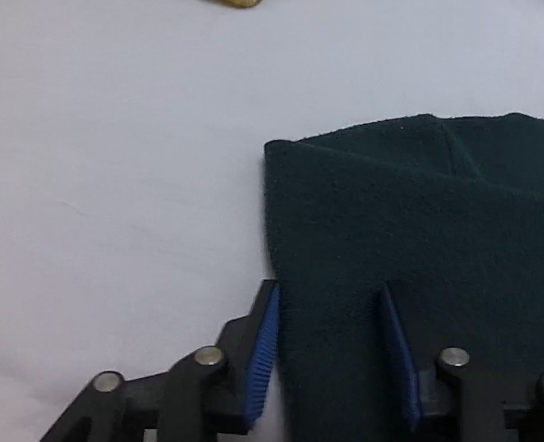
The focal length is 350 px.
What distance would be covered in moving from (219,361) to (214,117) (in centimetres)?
14.2

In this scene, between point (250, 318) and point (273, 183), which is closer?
point (250, 318)

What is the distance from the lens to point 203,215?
6.05 inches

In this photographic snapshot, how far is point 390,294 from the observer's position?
4.35 inches

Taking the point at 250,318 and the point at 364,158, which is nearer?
the point at 250,318

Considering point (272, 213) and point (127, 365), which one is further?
point (272, 213)

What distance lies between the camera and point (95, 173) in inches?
6.64

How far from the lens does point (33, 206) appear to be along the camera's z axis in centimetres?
16.0

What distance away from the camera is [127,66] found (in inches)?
8.71

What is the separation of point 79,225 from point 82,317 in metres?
0.046

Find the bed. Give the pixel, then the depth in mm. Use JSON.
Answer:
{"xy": [98, 158], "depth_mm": 176}

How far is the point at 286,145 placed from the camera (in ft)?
0.525

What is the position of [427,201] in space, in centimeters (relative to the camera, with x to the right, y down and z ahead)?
(6.7, -0.8, 14.3)

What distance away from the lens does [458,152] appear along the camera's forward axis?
161 mm

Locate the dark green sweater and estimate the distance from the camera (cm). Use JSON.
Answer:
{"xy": [501, 237], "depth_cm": 13.5}

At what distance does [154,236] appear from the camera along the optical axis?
147mm

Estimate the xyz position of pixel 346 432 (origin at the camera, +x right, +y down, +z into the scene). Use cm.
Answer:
(2.2, 7.2, 10.3)

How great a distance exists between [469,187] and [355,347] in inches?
3.63

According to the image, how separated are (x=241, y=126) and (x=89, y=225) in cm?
9.4
